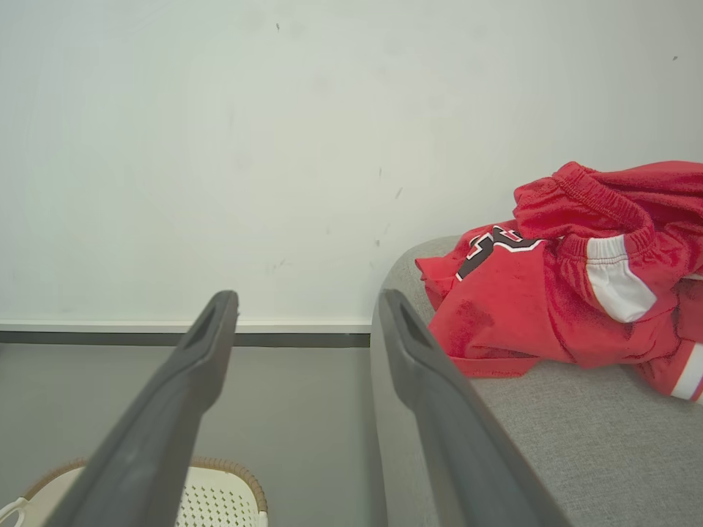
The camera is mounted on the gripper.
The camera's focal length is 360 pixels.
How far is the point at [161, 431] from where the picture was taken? About 6.1 cm.
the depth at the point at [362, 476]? About 52.2 cm.
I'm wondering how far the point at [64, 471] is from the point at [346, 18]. About 68.1 cm.
